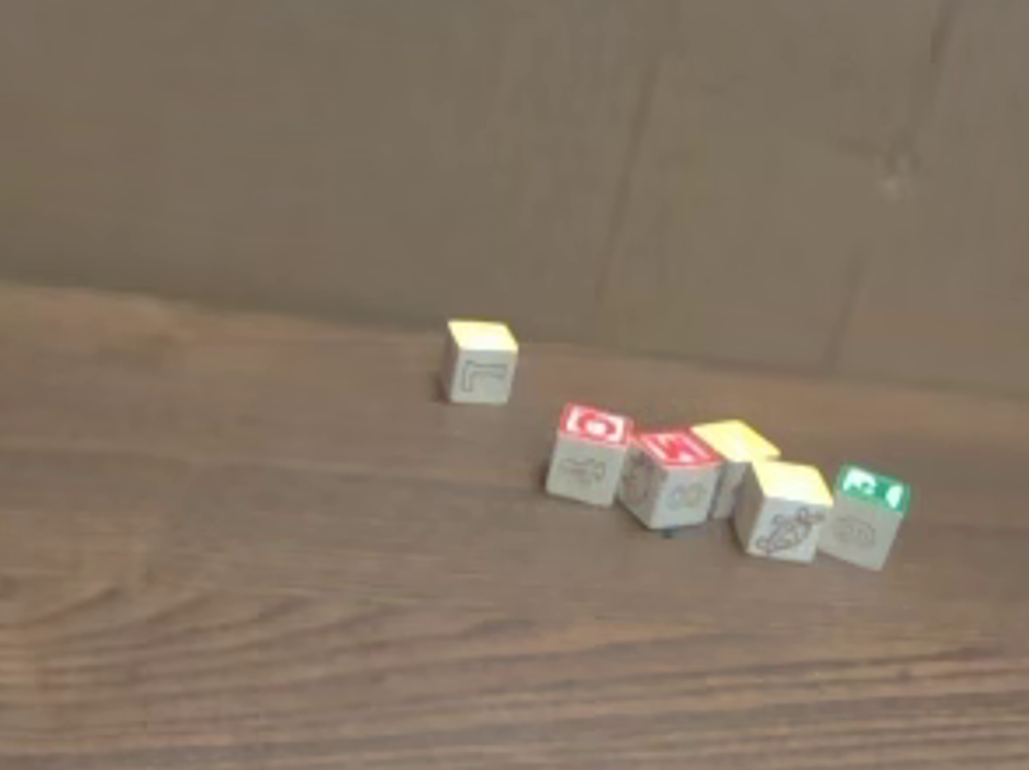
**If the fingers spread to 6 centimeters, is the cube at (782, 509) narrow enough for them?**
yes

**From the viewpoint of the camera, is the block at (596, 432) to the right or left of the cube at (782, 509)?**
left

